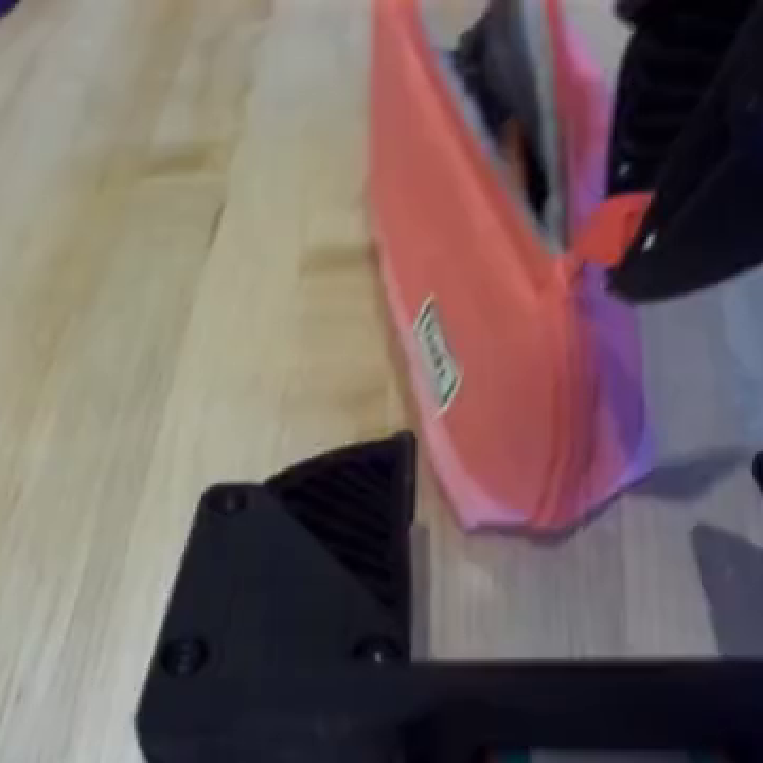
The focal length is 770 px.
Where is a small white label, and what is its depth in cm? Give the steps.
Location: (441, 367)
Edge pixels: (423, 304), (452, 401)
Span in the image = √((452 − 423)² + (401 − 304)²) = 101 px
True span ≈ 3.5 cm
Distance from the camera = focal length × true span ÷ span in the image = 770 × 3.5 ÷ 101 = 26.7 cm
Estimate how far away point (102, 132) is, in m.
0.402
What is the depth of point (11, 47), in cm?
44.2
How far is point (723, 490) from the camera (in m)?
0.281
